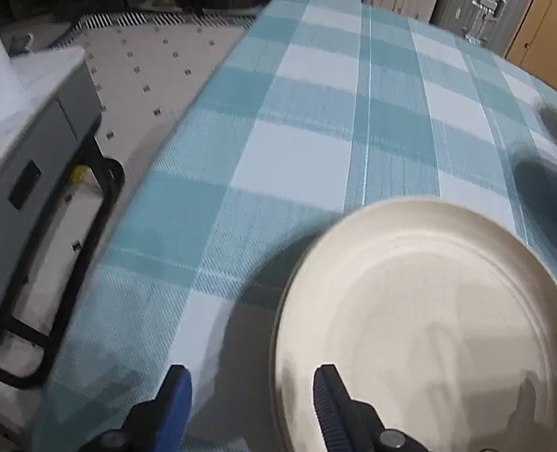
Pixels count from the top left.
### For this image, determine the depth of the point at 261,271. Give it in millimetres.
Approx. 193 millimetres.

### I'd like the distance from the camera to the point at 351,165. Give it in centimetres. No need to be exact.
Approx. 25 centimetres.

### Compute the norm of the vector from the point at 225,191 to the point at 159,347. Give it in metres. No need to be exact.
Approx. 0.11 metres.

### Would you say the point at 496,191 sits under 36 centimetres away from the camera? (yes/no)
Yes.

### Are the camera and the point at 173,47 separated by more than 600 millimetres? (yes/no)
Yes.

